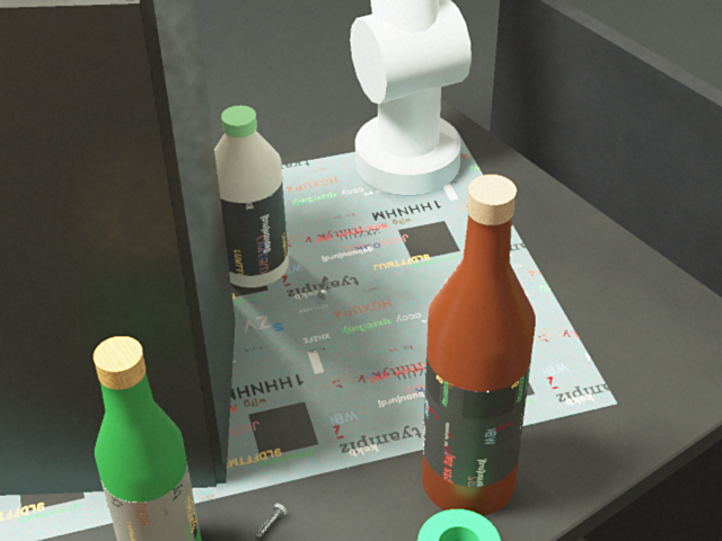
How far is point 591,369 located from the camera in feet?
3.375

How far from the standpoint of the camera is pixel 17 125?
69.2cm

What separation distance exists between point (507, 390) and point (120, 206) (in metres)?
0.297

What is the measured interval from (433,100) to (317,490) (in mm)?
429

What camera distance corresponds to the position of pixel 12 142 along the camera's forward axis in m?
0.701

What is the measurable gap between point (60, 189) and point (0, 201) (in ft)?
0.130

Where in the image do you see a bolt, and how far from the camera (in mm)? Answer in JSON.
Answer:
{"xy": [278, 513], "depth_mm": 912}

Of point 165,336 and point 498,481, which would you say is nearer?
point 165,336

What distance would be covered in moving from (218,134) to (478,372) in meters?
1.752

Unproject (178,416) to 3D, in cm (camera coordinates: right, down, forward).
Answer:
(-13.8, 11.0, 87.8)

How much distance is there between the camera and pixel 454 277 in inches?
31.14

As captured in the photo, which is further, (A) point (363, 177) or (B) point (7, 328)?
(A) point (363, 177)

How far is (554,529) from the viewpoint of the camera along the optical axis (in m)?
0.908

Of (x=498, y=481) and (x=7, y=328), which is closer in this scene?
(x=7, y=328)

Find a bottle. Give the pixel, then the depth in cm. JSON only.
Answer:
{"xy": [251, 201], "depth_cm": 104.0}

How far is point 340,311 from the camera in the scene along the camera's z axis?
3.562ft

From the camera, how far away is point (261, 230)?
41.97 inches

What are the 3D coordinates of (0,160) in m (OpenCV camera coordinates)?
(-0.220, -0.067, 0.709)

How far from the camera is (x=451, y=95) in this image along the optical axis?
101.14 inches
